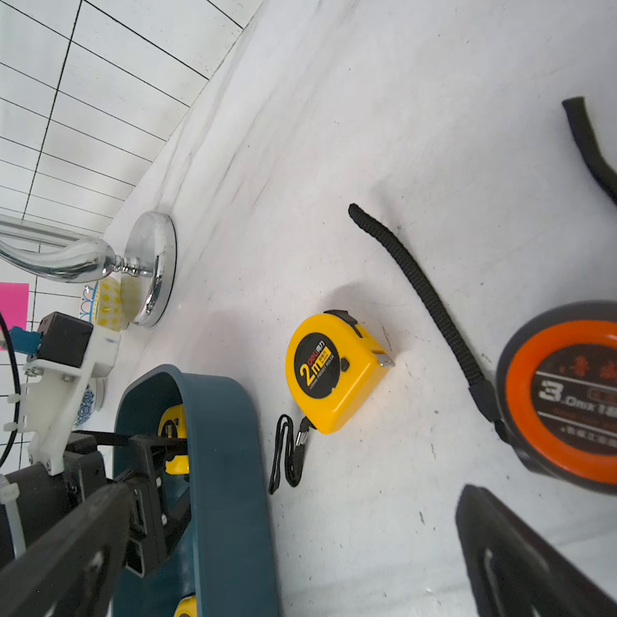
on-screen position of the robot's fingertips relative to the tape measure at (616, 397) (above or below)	below
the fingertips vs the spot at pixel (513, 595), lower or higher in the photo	higher
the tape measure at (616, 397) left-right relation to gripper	right
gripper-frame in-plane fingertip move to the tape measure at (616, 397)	right 9.3 cm, then up 2.2 cm
